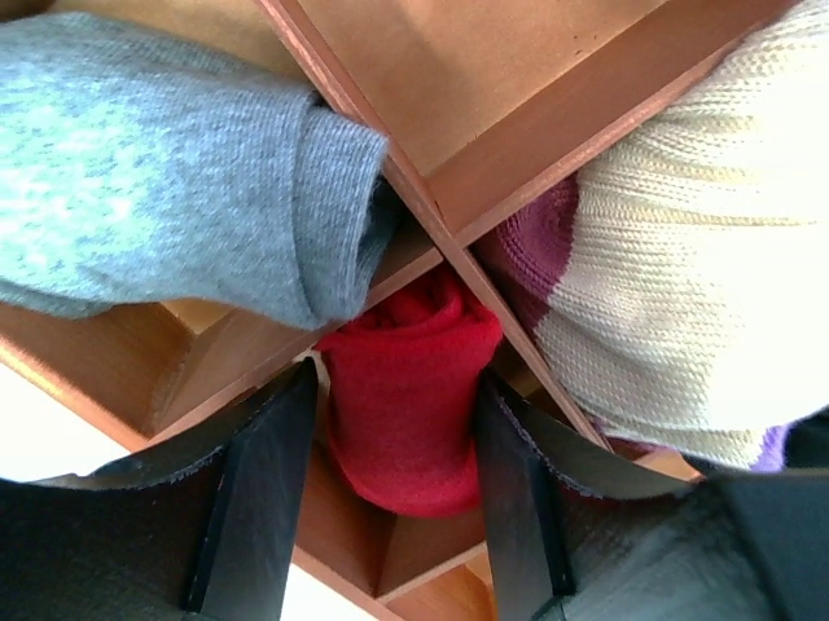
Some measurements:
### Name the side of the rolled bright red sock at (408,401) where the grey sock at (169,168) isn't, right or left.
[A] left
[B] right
B

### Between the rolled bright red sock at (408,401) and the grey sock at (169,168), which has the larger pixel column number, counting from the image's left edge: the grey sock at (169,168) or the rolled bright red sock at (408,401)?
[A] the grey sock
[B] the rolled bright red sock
B

